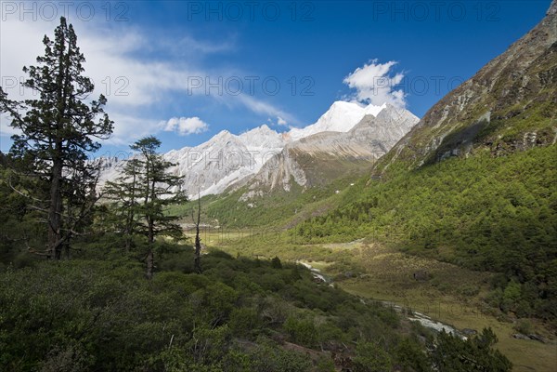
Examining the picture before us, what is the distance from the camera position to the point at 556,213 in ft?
181

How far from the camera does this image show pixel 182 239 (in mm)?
22438

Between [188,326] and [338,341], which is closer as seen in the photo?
[188,326]

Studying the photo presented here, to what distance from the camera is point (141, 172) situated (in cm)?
2222

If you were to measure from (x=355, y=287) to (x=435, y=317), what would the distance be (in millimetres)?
17108

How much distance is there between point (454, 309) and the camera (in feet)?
143

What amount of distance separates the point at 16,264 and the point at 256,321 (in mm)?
12545

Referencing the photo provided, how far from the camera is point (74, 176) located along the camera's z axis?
13.0 meters

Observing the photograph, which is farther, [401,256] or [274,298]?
[401,256]

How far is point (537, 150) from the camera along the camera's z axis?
7888cm

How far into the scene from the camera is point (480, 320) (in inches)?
1540

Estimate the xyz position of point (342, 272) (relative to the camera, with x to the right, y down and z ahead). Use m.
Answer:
(15.12, 20.41, 67.88)

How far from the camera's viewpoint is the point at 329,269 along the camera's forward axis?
236 feet

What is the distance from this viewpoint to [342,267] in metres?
70.2

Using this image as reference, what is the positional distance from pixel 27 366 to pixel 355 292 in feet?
172

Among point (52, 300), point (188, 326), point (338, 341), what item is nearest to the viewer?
point (52, 300)

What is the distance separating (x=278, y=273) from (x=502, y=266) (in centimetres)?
4196

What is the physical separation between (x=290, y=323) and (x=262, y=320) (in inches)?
75.0

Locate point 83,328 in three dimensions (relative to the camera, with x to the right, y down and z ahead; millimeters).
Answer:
(-4759, 3470, 6953)

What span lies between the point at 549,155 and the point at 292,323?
90772 millimetres

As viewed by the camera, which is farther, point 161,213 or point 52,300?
point 161,213

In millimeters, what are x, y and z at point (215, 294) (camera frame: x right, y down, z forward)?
(-3721, 6422, 16953)

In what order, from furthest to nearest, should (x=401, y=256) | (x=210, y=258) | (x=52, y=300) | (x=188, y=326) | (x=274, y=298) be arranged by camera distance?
(x=401, y=256) > (x=210, y=258) > (x=274, y=298) > (x=188, y=326) > (x=52, y=300)
